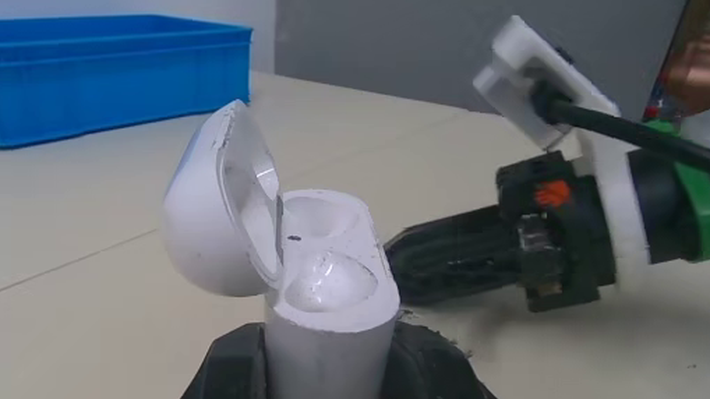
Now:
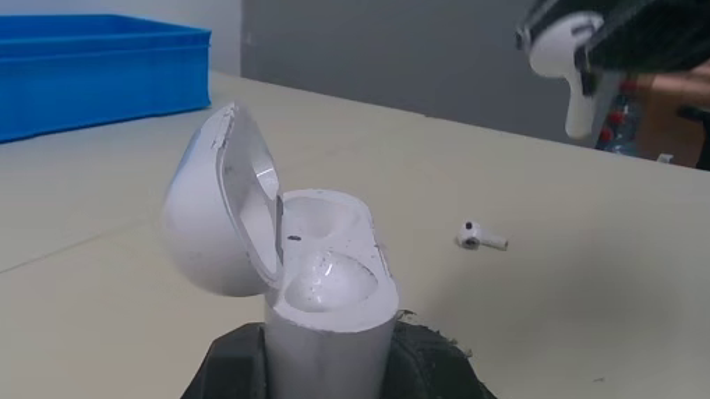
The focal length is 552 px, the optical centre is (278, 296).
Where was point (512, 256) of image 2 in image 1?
hidden
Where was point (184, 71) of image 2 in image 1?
[225, 69]
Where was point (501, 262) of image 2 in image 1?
hidden
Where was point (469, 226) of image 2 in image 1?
hidden
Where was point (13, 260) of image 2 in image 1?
[75, 253]
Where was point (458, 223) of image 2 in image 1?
hidden
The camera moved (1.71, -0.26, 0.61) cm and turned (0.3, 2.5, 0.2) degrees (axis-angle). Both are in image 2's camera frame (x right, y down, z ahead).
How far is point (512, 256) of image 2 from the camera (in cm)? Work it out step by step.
Match in image 1: hidden, so can't triangulate
Depth by eye ≈ 33.0 cm
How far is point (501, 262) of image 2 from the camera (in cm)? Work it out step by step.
Match in image 1: hidden, so can't triangulate
Depth by eye ≈ 32.0 cm
